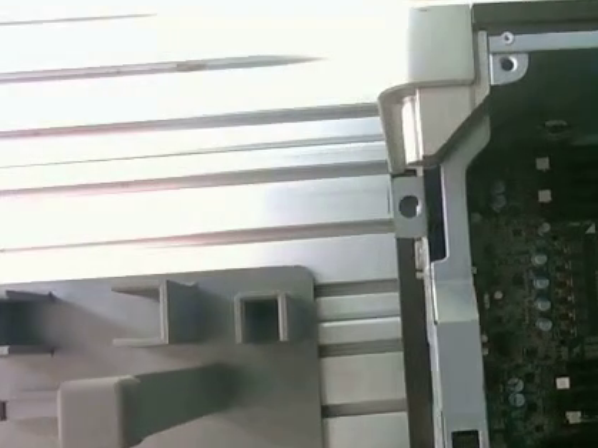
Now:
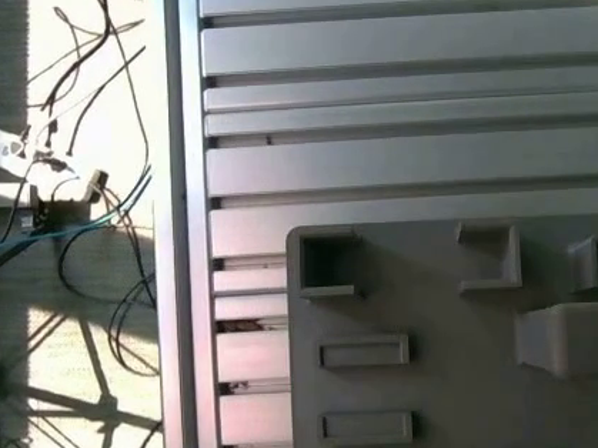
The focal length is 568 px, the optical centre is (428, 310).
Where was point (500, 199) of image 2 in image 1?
[188, 253]
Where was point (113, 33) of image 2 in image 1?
hidden
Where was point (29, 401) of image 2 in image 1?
out of view
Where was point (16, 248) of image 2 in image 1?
out of view
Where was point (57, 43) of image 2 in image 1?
out of view
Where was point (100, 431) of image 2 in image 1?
out of view
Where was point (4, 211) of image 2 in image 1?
out of view
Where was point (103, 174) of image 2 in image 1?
out of view
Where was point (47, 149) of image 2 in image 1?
out of view
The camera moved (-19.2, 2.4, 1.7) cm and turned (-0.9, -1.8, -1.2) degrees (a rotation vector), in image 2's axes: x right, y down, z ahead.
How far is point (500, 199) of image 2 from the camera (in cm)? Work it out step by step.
Match in image 1: (188, 253)
Lens distortion: small
With the camera's turn undone = (188, 253) rotated by (0.9, 1.8, 1.2) degrees = (210, 240)
Disparity in x = 210 - 500 = -290 px
Pixels from centre = 210 - 428 = -218 px
Depth = (focal length * move right - pixels from centre * move ahead) / disparity = (568 * (-19.2) - (-218) * 1.7) / (-290) = (-10905.6 - (-370.6)) / (-290) = -10535 / (-290) = 36.3 cm
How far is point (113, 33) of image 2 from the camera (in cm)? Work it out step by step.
Match in image 1: hidden, so can't triangulate
Estimated depth: about 120.6 cm
